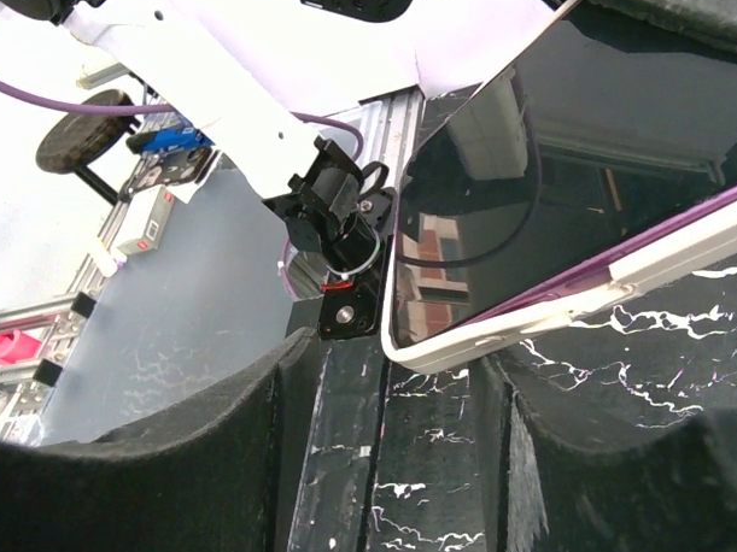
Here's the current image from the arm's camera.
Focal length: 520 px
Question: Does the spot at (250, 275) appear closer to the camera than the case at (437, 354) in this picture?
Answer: no

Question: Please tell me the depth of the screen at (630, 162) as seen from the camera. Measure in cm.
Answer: 8.7

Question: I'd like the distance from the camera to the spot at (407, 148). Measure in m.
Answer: 0.670

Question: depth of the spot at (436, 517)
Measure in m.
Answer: 0.390

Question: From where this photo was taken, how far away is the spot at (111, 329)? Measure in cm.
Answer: 75.2

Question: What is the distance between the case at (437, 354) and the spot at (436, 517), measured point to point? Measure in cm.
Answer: 31.7

